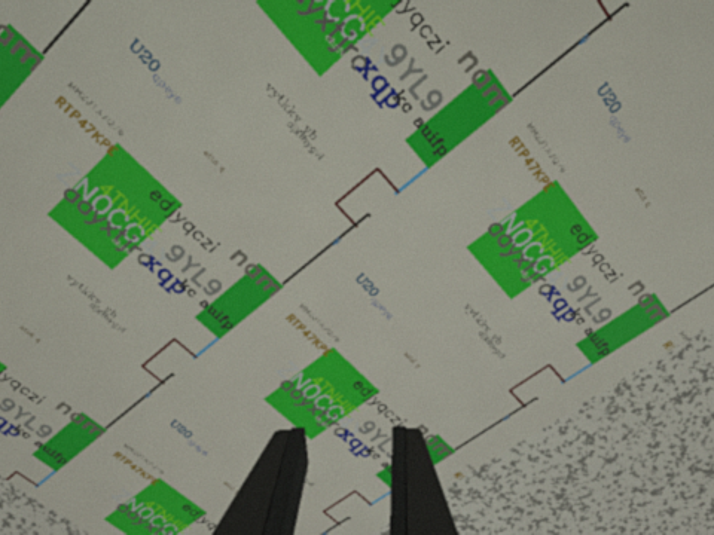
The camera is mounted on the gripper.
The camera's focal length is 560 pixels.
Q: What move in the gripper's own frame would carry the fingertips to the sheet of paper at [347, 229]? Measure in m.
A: left by 0.008 meters; up by 0.008 meters; forward by 0.083 meters
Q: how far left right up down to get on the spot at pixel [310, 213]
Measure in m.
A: left by 0.019 meters; up by 0.014 meters
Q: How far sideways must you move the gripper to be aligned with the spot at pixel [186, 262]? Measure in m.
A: left by 0.058 meters
